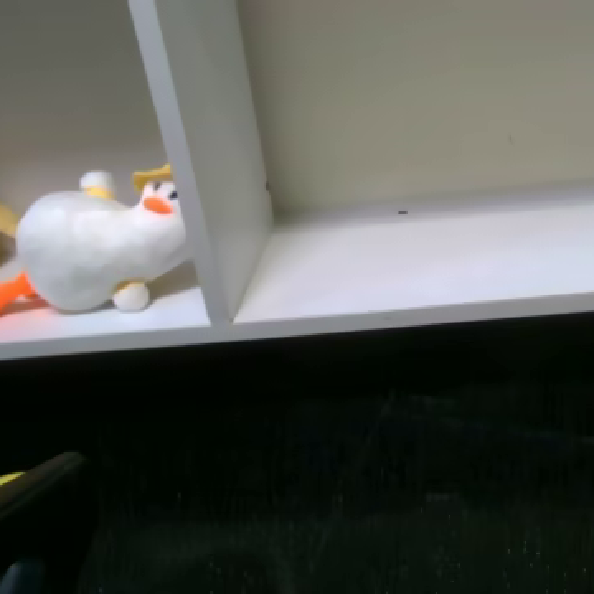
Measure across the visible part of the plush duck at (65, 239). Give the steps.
Actual size ~ 7.5 cm
Edge pixels: (61, 191), (72, 311)
Size in pixels = sqrt((72 - 61)**2 + (311 - 191)**2) = 121 px
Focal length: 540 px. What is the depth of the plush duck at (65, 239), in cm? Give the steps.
Depth = focal length * actual size / size in pixels = 540 * 7.5 / 121 = 33.5 cm
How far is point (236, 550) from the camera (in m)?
0.284
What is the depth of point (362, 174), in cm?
45.4
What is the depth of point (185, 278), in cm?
36.6
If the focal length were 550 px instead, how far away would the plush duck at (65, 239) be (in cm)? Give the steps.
Depth = focal length * actual size / size in pixels = 550 * 7.5 / 121 = 34.1 cm
